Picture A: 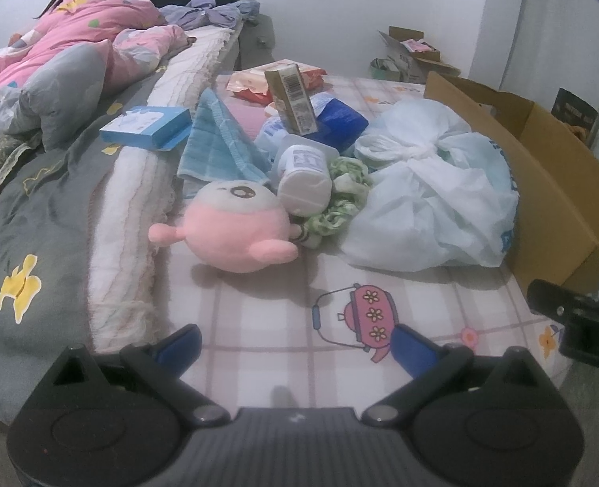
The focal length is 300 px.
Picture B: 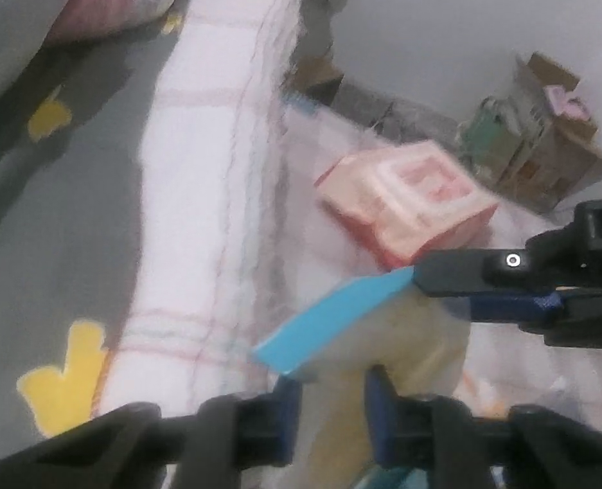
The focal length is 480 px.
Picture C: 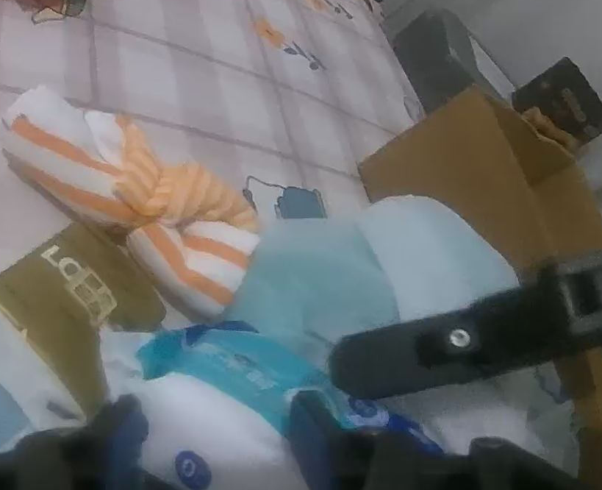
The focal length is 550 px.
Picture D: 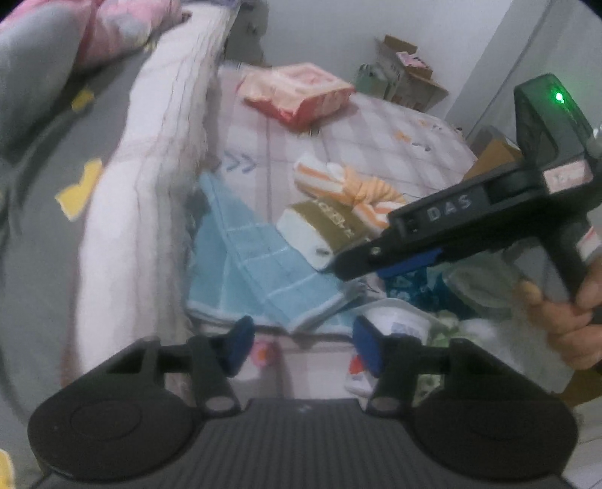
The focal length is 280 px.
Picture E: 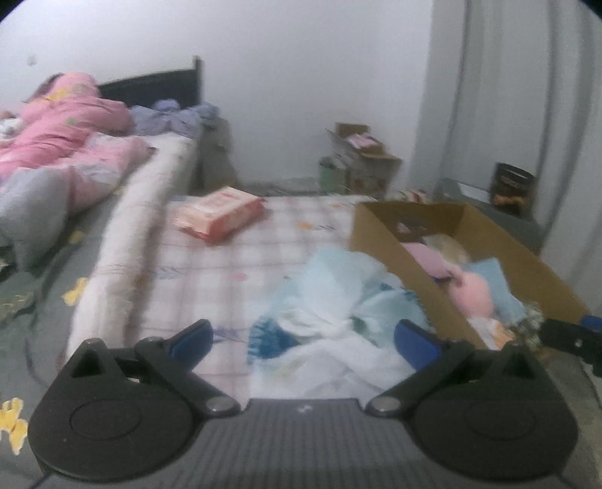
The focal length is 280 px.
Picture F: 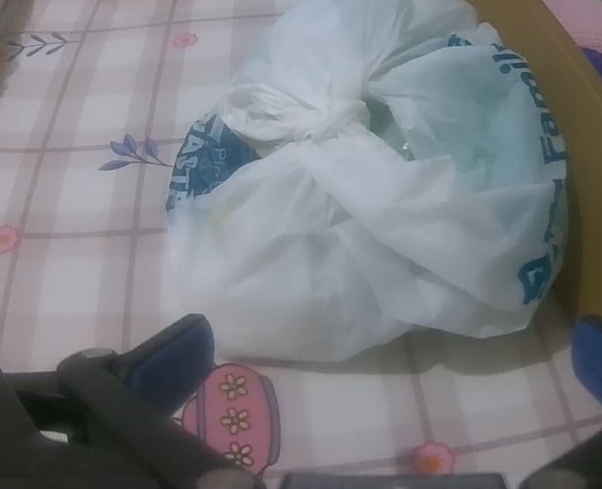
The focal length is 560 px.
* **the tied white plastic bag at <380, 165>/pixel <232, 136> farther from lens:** pixel <232, 136>
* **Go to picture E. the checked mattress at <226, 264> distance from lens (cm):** 49.5
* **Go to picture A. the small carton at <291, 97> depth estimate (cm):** 25.1
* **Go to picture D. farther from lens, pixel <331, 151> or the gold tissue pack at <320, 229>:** pixel <331, 151>
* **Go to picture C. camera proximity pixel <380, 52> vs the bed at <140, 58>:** bed at <140, 58>
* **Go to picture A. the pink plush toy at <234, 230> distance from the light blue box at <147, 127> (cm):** 19.5
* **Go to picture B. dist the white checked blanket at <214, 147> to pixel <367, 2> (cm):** 154.9
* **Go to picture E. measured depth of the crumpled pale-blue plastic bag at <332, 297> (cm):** 29.9
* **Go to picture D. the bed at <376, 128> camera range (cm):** 44.1
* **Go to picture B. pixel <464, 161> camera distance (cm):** 173.1
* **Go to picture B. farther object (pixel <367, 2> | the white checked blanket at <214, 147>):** pixel <367, 2>
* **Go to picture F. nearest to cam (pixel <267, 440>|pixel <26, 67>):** pixel <267, 440>
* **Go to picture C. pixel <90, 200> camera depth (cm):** 21.5
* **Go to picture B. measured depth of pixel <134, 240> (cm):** 26.1
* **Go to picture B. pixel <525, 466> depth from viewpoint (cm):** 7.4
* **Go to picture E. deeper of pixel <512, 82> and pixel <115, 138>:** pixel <512, 82>
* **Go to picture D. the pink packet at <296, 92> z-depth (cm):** 33.3
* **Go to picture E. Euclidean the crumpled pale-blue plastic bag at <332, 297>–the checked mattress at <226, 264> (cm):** 26.2
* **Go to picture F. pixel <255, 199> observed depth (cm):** 25.4
